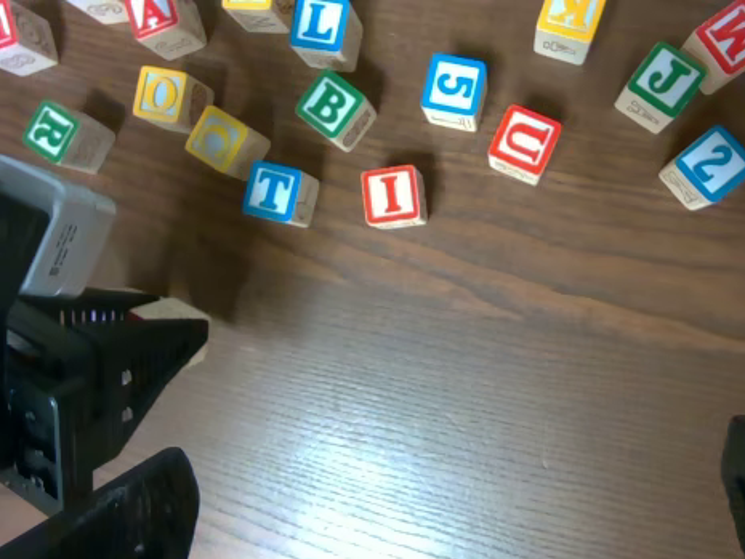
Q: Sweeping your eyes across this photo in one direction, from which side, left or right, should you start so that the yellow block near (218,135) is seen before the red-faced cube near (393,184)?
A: left
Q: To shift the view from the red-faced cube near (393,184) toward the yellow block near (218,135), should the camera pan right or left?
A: left
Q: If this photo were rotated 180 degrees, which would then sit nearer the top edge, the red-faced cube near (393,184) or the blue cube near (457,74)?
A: the red-faced cube
